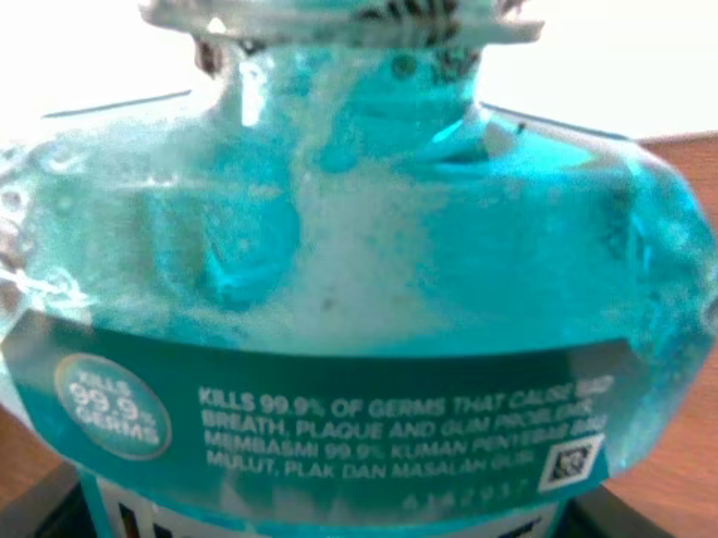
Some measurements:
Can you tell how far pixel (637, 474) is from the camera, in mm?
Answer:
Close to 194 millimeters.
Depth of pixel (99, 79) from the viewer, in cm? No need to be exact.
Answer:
Roughly 25 centimeters from the viewpoint.
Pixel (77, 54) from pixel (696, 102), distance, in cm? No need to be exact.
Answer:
28 centimeters
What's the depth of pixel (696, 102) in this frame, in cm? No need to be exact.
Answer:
Looks like 21 centimeters.
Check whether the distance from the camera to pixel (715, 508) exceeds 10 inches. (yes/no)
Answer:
No.
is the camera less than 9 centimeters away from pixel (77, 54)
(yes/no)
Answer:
No.
